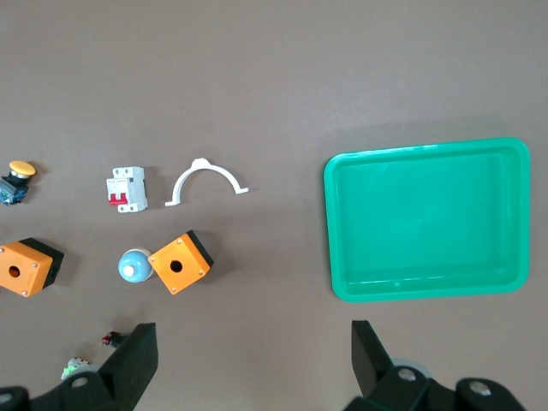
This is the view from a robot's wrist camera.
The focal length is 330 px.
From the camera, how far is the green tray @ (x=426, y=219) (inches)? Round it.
approx. 23 in
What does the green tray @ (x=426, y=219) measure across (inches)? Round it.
approx. 13 in
